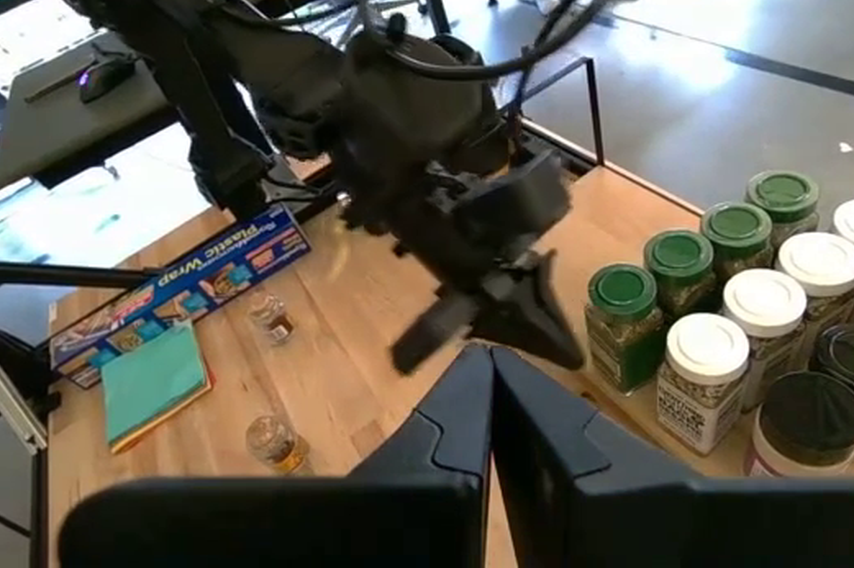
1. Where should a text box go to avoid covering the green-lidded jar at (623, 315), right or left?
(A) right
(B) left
(B)
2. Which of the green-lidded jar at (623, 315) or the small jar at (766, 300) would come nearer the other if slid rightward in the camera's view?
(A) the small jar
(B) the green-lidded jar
(B)
